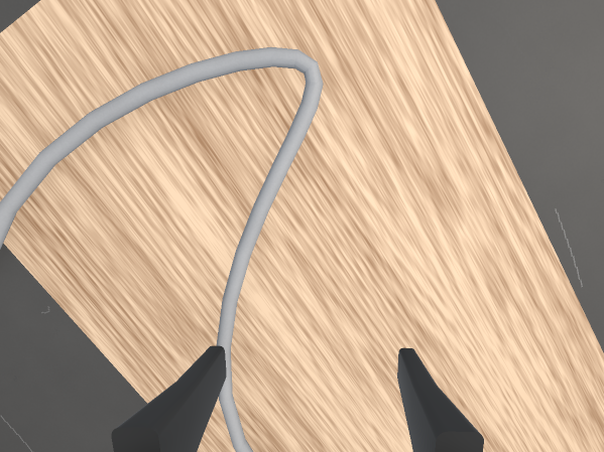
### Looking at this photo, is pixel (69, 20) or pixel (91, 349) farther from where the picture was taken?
pixel (91, 349)

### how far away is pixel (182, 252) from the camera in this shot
0.163 m

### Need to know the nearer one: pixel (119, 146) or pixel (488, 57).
pixel (488, 57)

